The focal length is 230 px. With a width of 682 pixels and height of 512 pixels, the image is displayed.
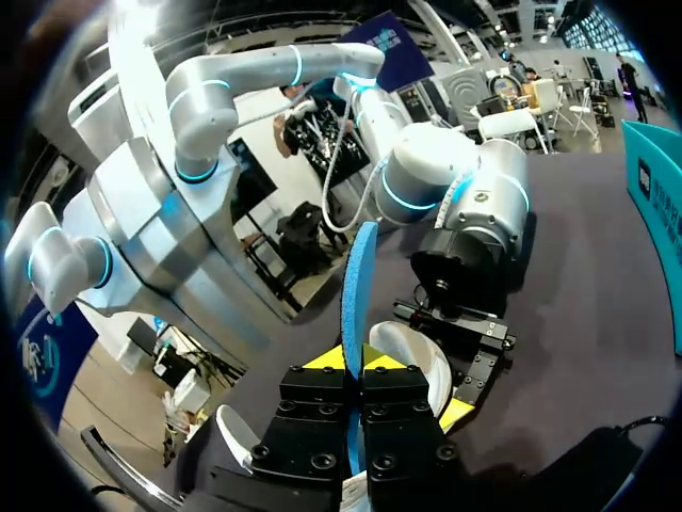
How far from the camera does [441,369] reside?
14.2cm

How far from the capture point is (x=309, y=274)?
8.123 feet

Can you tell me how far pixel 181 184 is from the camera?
43.2 cm

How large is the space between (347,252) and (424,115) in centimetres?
350.0

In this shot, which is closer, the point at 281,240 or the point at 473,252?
the point at 473,252

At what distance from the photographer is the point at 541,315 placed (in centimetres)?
18.4

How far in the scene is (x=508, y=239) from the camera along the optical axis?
0.641 ft

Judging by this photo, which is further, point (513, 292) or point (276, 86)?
point (276, 86)

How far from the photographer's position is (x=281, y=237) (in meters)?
2.237

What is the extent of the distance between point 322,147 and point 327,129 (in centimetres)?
15.0

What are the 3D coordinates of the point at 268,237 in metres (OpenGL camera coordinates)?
(-1.047, 0.299, -2.528)

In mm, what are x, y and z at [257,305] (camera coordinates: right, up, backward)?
(-338, -148, -710)

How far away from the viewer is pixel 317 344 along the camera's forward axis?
0.351 metres

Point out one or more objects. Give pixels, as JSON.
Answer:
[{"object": "insole", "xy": [357, 283]}]

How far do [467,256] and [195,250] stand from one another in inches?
24.81

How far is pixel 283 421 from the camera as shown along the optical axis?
62 millimetres

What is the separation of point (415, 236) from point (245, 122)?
41.9 centimetres

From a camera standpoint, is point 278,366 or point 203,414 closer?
point 278,366
